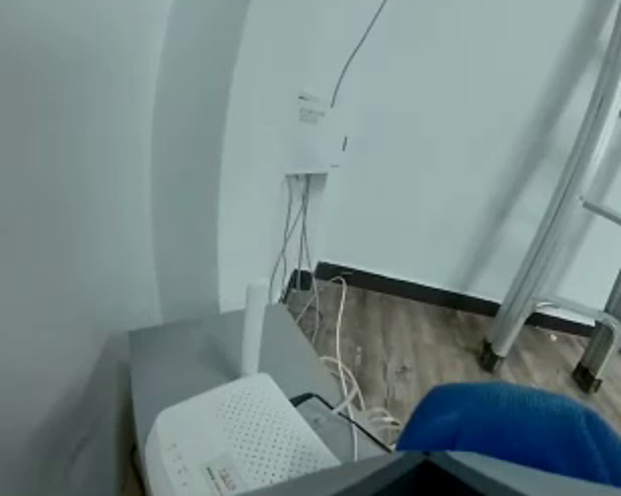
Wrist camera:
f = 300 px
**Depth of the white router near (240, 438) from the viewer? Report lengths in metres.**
0.231

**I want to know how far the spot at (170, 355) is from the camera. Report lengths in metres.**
0.358

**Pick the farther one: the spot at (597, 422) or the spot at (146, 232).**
spot at (146, 232)

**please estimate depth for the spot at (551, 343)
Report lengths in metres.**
1.060

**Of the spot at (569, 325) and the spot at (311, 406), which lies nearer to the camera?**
spot at (311, 406)

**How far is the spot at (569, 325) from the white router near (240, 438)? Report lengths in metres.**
1.656

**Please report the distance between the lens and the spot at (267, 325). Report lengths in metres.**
0.428

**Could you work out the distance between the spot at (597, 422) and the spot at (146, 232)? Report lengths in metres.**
0.562

